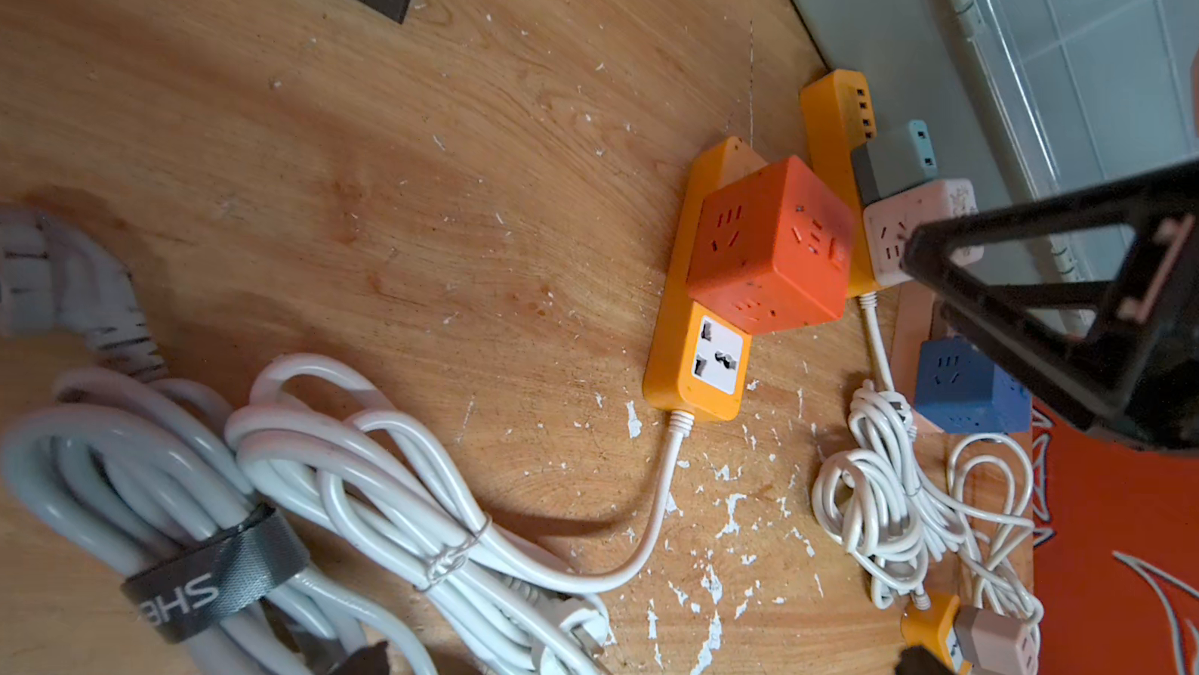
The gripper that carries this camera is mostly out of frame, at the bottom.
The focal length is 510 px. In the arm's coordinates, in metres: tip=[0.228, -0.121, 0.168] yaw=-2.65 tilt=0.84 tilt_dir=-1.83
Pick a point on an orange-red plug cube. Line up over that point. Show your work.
Orange-red plug cube: at (775, 224)
Going straight down, the gripper lands at: (445, 558)
Error right in the image ≈ 0.126 m
Error up in the image ≈ 0.132 m
Image right, in the arm's axes = (cos(yaw), sin(yaw)) = (cos(-2.65), sin(-2.65)) = (-0.882, -0.472)
Image up, in the arm's axes = (-sin(yaw), cos(yaw)) = (0.472, -0.882)
Move = error right * image right + error up * image up = 0.126 * (-0.882, -0.472) + 0.132 * (0.472, -0.882) = (-0.049, -0.176) m
Goal = tip + move = (0.228, -0.121) + (-0.049, -0.176) = (0.179, -0.297) m
Distance to move = sqrt((-0.049)^2 + (-0.176)^2) = 0.183 m
Lined up to begin with (within 0.02 m)? 0.183 >= 0.02, so no
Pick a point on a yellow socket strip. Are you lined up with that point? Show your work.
Yellow socket strip: at (836, 105)
Going straight down, the gripper lands at: (445, 558)
Error right in the image ≈ 0.268 m
Error up in the image ≈ 0.268 m
Image right, in the arm's axes = (cos(yaw), sin(yaw)) = (cos(-2.65), sin(-2.65)) = (-0.882, -0.472)
Image up, in the arm's axes = (-sin(yaw), cos(yaw)) = (0.472, -0.882)
Move = error right * image right + error up * image up = 0.268 * (-0.882, -0.472) + 0.268 * (0.472, -0.882) = (-0.110, -0.363) m
Goal = tip + move = (0.228, -0.121) + (-0.110, -0.363) = (0.118, -0.484) m
Distance to move = sqrt((-0.110)^2 + (-0.363)^2) = 0.379 m
Lined up (within 0.02 m)? 0.379 >= 0.02, so no
